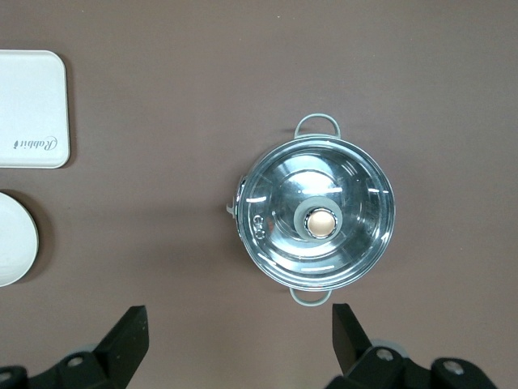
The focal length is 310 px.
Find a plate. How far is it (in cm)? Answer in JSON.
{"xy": [19, 232], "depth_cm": 62.0}
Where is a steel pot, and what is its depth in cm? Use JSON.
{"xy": [312, 208], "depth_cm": 43.2}
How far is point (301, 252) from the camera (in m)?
0.564
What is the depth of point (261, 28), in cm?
57.4
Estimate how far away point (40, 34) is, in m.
0.587
